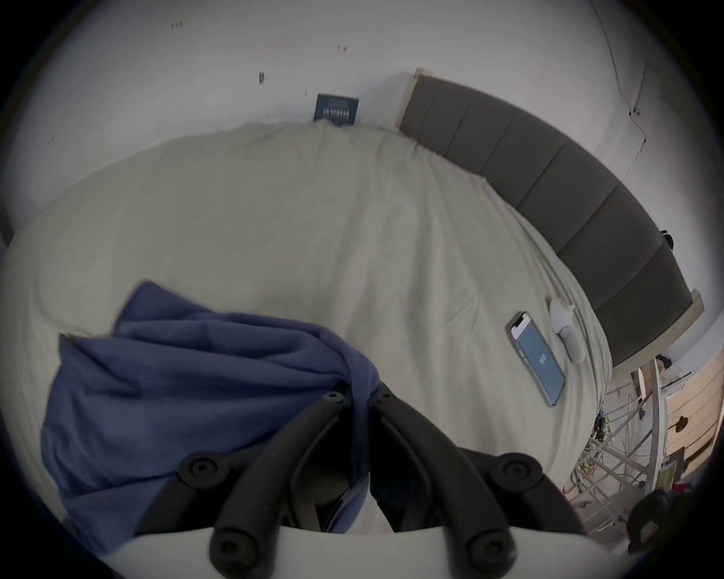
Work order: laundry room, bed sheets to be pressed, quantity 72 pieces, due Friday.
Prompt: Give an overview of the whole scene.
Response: A wide-angle view looks over a bed with a pale, wrinkled sheet and a dark grey padded headboard, with black gripper fingers pinching a blue cloth in the foreground. A phone and a white object lie on the right side of the bed, and a small dark box or book sits at the far edge by the wall. Beyond the bed on the right, there is a cluttered area with a light metal frame and cables.

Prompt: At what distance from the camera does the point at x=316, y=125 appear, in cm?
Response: approx. 33.5 cm

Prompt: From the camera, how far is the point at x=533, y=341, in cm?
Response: approx. 20.3 cm

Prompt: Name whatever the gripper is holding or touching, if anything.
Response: A blue piece of fabric

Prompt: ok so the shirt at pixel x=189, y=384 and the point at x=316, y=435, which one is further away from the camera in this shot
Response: the shirt at pixel x=189, y=384

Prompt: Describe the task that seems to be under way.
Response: The gripper seems to be folding or picking up a piece of cloth on a bed.

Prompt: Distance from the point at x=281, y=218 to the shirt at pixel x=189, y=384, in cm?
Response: approx. 15.3 cm

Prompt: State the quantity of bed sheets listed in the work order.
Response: The work order lists 72 pieces.

